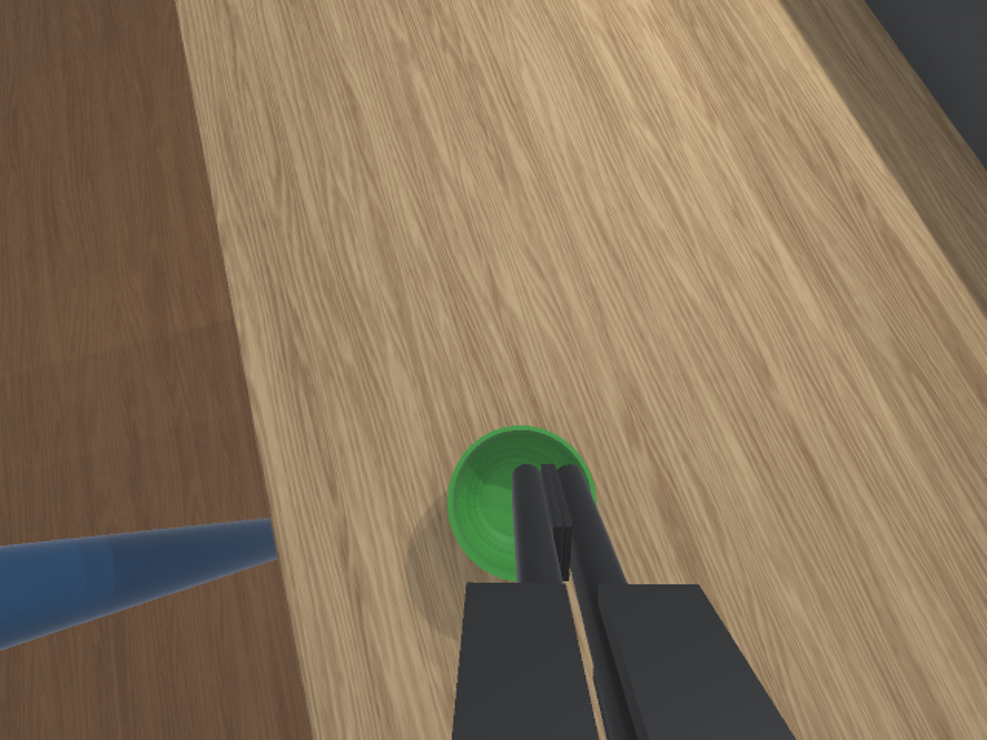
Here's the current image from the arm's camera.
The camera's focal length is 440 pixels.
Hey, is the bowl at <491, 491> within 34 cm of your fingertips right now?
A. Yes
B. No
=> A.
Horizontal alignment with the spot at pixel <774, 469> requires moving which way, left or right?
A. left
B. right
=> B.
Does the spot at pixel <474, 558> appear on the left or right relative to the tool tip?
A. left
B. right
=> A.
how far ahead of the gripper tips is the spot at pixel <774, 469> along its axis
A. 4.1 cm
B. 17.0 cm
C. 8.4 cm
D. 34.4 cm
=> B.
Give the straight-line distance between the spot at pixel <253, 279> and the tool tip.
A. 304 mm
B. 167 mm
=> A.
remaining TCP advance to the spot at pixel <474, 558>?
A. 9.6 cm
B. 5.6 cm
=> A.
